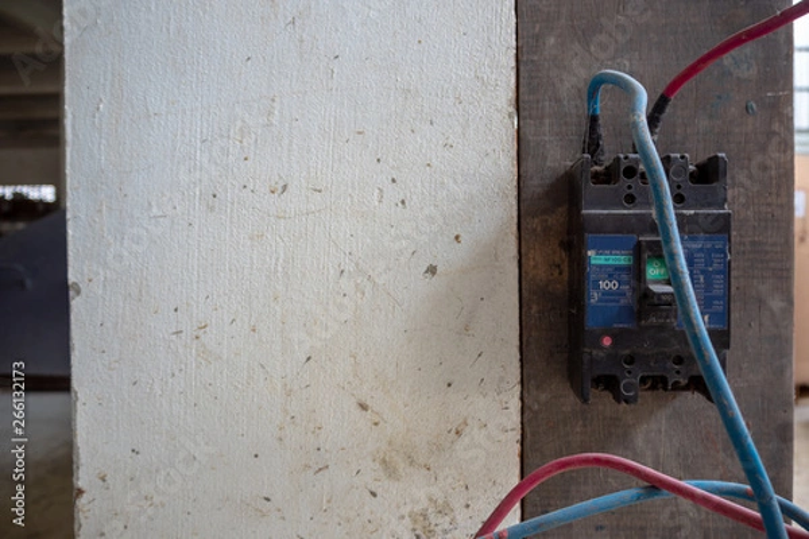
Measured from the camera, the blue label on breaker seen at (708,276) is 32.6 centimeters away.
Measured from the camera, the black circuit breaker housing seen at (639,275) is 32.4 centimeters away.
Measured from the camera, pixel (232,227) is 37.1 centimeters away.
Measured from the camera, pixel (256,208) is 37.1 centimeters away.
